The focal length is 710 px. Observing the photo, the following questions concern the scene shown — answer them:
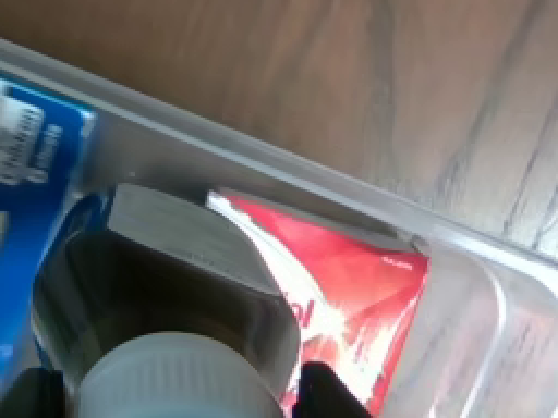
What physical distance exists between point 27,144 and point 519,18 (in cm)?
17.4

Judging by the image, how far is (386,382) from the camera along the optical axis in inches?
8.98

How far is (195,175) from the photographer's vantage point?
0.251 metres

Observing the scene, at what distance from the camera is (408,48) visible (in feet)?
0.839

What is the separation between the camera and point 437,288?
26.5cm

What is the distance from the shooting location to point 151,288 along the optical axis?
0.106m

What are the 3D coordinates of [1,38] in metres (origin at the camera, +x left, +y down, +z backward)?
(0.099, -0.061, -0.238)

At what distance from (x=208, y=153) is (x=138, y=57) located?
0.139ft

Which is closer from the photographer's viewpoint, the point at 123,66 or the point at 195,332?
the point at 195,332

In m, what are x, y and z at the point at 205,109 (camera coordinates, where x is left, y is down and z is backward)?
(0.027, -0.035, -0.250)

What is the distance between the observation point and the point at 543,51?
261 mm

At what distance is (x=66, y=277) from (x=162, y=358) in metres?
0.038

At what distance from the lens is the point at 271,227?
219 mm

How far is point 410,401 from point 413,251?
6.8 centimetres

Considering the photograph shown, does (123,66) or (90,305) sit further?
(123,66)

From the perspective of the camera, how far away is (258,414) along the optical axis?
79mm

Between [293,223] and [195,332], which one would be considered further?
[293,223]
